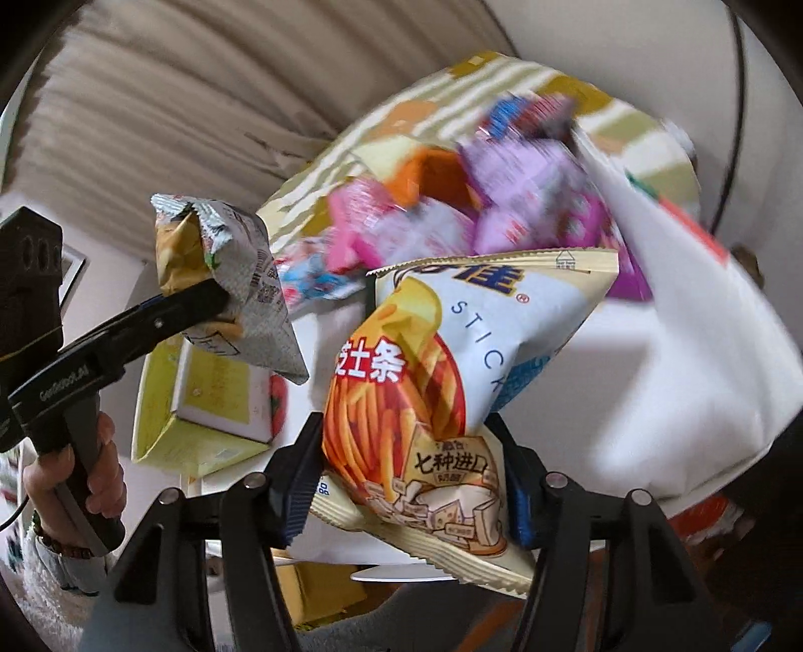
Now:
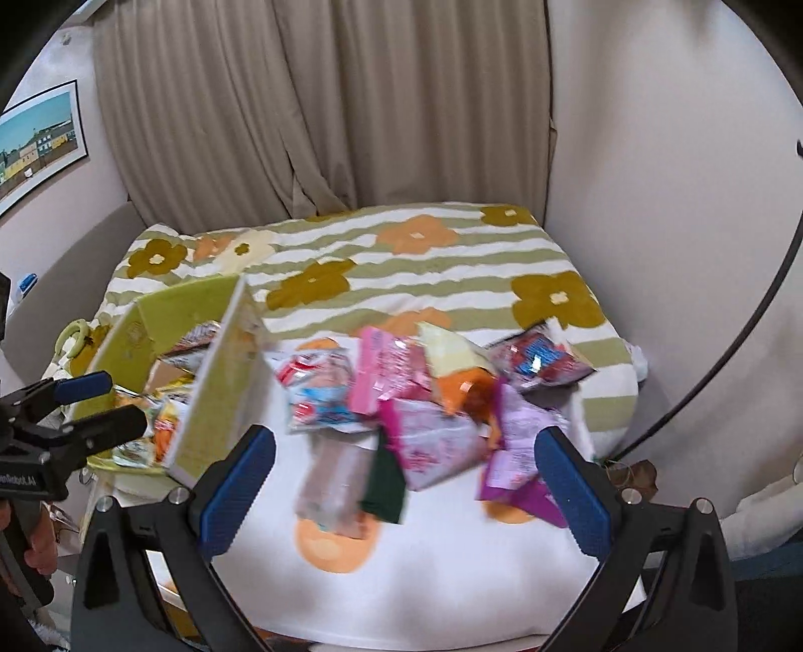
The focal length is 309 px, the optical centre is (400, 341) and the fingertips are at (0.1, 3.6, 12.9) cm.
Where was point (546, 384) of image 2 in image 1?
[531, 137]
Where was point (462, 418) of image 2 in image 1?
[432, 206]
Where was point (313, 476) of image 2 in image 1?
[324, 349]
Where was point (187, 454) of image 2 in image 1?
[196, 393]
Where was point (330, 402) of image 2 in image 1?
[311, 275]
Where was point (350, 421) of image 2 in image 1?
[343, 285]
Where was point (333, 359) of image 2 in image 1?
[308, 241]
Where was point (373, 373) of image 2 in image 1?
[344, 226]
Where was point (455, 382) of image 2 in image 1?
[405, 175]
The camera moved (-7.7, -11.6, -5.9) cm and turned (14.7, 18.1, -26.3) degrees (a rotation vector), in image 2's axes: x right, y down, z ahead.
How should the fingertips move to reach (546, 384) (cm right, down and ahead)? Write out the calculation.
Match in image 1: (531, 137)
Lens distortion: too large to triangulate
Depth ≈ 32.7 cm
Right of the camera ≈ 16.9 cm
Down from the camera ≈ 5.0 cm
From the fingertips = (right, down, depth) - fingertips = (16.9, 5.0, 32.7) - (0.1, 3.6, 12.9) = (16.8, 1.4, 19.8) cm
Between the fingers? no
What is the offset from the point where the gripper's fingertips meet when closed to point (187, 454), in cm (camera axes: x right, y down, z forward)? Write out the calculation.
Match in image 1: (196, 393)
Lens distortion: large, but it has little effect on this depth
With the camera's turn undone = (196, 393) rotated by (-14.7, -18.1, 26.3) degrees = (-27, 344)
Shift in x = -27 - 187 = -214 px
Pixels from centre = -27 - 400 = -427 px
Depth = (focal length * move right - pixels from centre * move ahead) / shift = (309 * (-7.7) - (-427) * (-5.9)) / (-214) = (-2379.3 - 2519.3) / (-214) = -4898.6 / (-214) = 22.9 cm
Right of the camera ≈ -20.5 cm
Down from the camera ≈ 10.9 cm
From the fingertips = (right, down, depth) - fingertips = (-20.5, 10.9, 22.9) - (0.1, 3.6, 12.9) = (-20.6, 7.3, 10.0) cm
Between the fingers? no
